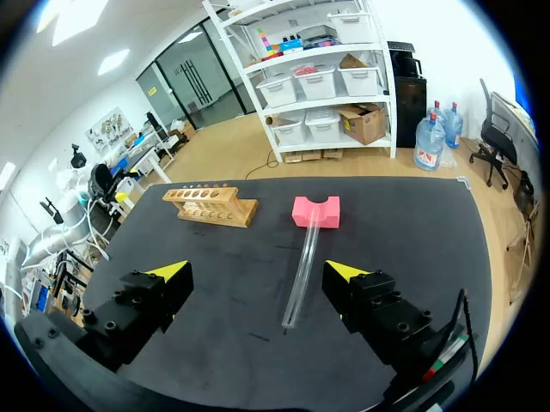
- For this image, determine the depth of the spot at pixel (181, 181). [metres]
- I'd estimate 2.51 m.
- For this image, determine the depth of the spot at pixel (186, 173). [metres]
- I'd estimate 2.63 m.
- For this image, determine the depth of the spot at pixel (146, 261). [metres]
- I'd estimate 0.42 m.
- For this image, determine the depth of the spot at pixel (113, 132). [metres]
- I'd estimate 3.34 m.
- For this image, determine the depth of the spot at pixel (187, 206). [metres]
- I'd estimate 0.49 m.
